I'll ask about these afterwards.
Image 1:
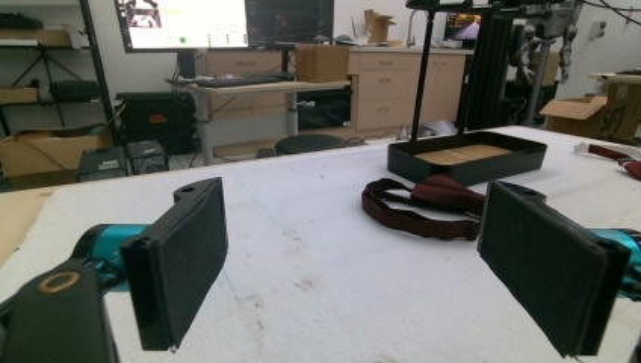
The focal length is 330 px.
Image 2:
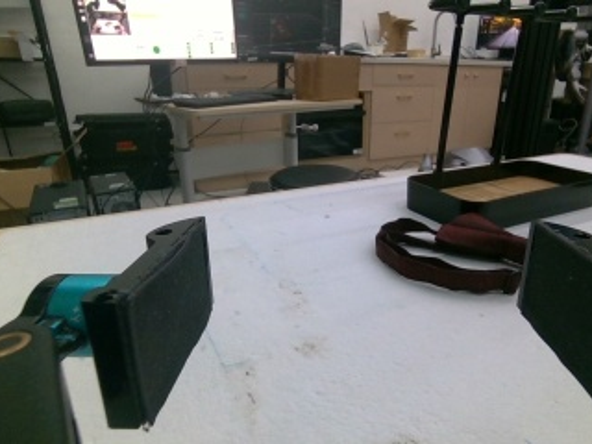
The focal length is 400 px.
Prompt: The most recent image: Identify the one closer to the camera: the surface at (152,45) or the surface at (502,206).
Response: surface at (502,206)

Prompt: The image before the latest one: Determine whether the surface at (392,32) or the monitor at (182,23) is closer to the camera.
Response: monitor at (182,23)

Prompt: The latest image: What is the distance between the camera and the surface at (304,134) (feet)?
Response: 9.1

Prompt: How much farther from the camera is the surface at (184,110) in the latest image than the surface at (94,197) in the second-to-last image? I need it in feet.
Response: 3.5

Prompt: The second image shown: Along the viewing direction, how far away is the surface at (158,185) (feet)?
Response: 8.9

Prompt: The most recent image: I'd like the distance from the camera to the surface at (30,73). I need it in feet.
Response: 8.4

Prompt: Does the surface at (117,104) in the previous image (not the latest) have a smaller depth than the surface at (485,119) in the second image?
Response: Yes

